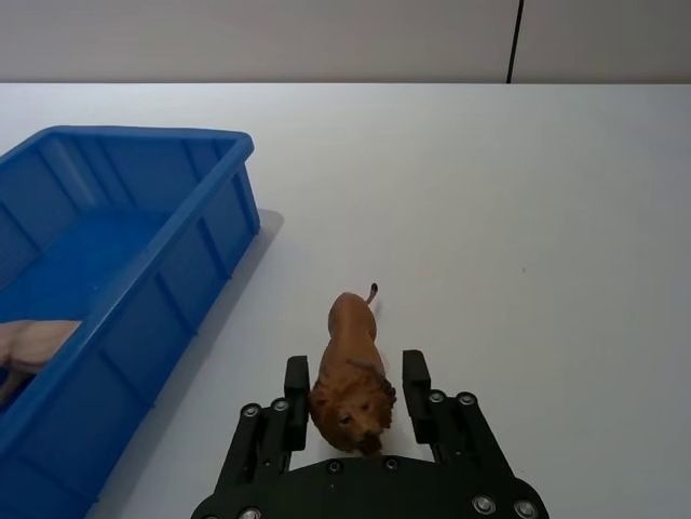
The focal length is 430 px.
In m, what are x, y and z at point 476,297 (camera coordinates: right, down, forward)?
(0.081, 0.023, 0.260)

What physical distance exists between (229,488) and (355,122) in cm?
38.1

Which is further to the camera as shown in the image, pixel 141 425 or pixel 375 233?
pixel 375 233

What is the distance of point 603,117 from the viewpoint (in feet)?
1.30

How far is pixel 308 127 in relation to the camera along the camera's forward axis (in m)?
0.44

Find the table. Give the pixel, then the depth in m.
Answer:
(540,216), 0.306 m

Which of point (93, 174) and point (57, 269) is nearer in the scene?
point (57, 269)

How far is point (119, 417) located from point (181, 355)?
5.2 cm

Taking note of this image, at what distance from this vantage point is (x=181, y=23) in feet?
1.68

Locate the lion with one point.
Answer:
(348, 330)

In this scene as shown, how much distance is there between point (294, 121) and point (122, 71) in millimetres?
303

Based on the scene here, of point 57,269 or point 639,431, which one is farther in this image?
point 57,269

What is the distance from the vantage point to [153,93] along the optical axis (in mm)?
537

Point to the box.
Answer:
(185,271)

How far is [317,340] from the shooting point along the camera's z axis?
0.25 metres

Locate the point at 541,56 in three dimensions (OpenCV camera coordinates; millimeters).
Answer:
(209, -215, 446)

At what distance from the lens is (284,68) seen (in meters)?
0.52

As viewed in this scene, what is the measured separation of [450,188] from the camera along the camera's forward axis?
0.34m

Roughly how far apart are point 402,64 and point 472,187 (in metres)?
0.23

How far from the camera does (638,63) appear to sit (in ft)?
1.41
